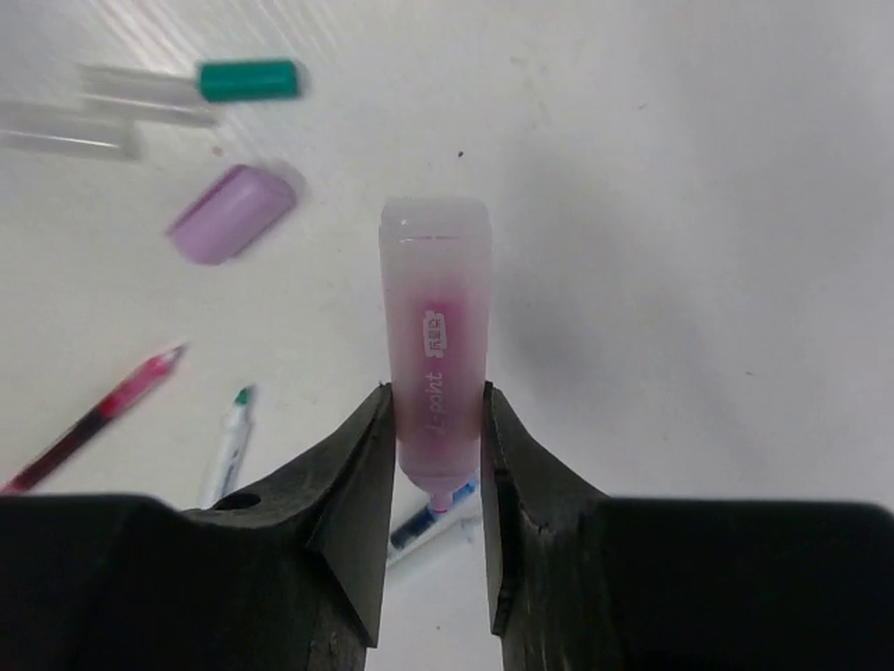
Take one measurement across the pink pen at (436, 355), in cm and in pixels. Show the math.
Actual size ≈ 2.3 cm
Endpoints: (390, 355), (485, 355)
Size in pixels = 485 - 390 = 95 px
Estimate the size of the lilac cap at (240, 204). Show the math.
Actual size ≈ 4.2 cm
Endpoints: (182, 254), (275, 176)
Size in pixels = sqrt((275 - 182)^2 + (254 - 176)^2) = 121 px
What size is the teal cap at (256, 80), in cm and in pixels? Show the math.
Actual size ≈ 3.1 cm
Endpoints: (198, 82), (297, 79)
Size in pixels = sqrt((297 - 198)^2 + (82 - 79)^2) = 99 px
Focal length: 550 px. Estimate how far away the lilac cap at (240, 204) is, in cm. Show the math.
Depth = focal length * actual size / size in pixels = 550 * 4.2 / 121 = 19.1 cm
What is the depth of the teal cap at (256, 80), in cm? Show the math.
Depth = focal length * actual size / size in pixels = 550 * 3.1 / 99 = 17.2 cm
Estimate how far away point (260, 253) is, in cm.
21.1
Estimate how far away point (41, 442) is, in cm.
24.4
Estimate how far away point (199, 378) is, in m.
0.234
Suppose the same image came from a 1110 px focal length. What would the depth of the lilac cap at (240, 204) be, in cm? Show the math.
Depth = focal length * actual size / size in pixels = 1110 * 4.2 / 121 = 38.5 cm
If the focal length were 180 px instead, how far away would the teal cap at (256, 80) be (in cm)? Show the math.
Depth = focal length * actual size / size in pixels = 180 * 3.1 / 99 = 5.6 cm
